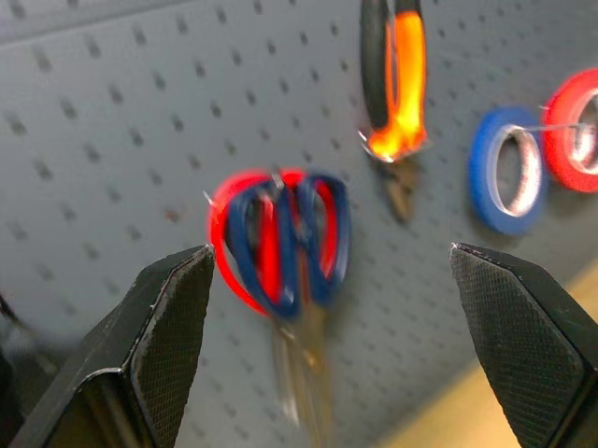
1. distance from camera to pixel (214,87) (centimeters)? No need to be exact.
Roughly 21 centimeters from the viewpoint.
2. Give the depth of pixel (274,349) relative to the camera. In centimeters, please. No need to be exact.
I'd estimate 27 centimeters.
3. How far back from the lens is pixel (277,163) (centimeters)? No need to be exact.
Around 24 centimeters.
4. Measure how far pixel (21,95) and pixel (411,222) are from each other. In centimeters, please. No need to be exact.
I'd say 27 centimeters.
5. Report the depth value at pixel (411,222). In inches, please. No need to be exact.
I'd say 12 inches.
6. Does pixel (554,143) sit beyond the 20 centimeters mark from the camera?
yes
